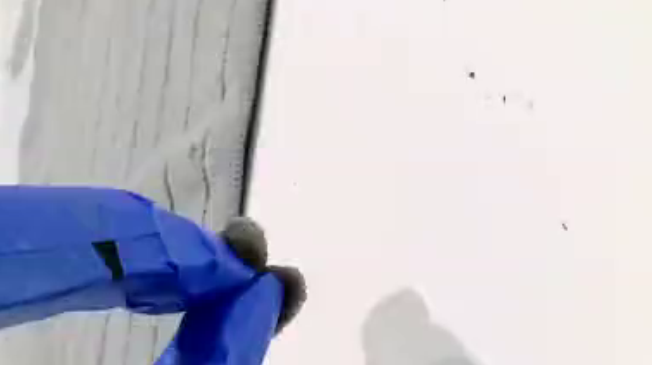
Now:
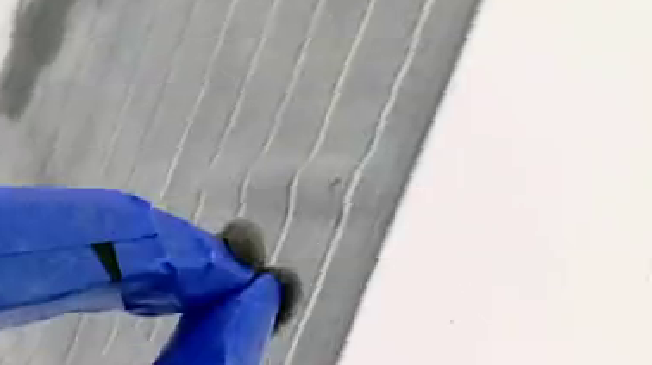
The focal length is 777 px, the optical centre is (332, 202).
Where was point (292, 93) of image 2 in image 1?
[166, 84]
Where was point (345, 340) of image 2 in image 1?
hidden
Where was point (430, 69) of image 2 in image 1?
out of view
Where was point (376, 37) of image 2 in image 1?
out of view
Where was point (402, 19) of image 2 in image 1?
out of view
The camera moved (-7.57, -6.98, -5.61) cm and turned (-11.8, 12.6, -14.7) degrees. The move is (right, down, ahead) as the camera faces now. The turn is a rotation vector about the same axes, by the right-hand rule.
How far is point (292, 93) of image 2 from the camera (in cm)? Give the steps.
In image 1: (166, 84)
Lens distortion: small
Corrected for the turn = (166, 84) rotated by (11.8, -12.6, 14.7) degrees = (24, -171)
Parallax in x = 24 - 292 = -268 px
Pixels from centre = 24 - 332 = -308 px
Depth = (focal length * move right - pixels from centre * move ahead) / parallax = (777 * (-7.57) - (-308) * (-5.61)) / (-268) = (-5881.89 - 1727.88) / (-268) = -7609.77 / (-268) = 28.4 cm
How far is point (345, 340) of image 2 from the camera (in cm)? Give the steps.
In image 1: hidden, so can't triangulate
Depth by eye ≈ 24.9 cm
